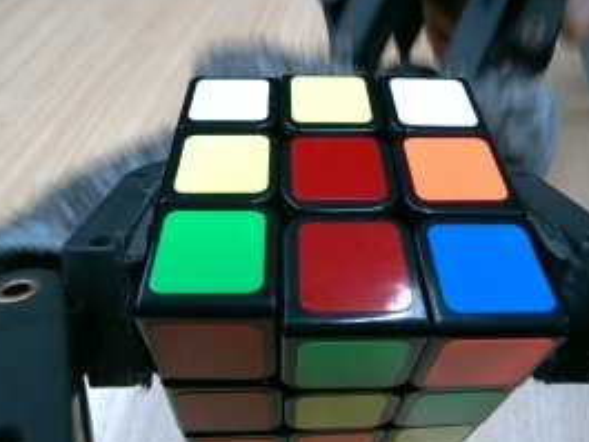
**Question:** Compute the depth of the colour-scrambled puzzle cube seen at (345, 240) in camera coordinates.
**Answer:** 2.9 inches, roughly.

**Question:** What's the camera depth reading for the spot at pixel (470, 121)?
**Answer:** The depth is 3.6 inches.

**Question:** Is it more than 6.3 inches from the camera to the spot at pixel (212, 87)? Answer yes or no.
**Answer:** No.

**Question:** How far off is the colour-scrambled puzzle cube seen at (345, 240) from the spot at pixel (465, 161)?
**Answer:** Best guess: 1.1 inches.

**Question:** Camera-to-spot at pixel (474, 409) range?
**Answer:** Around 3.4 inches.

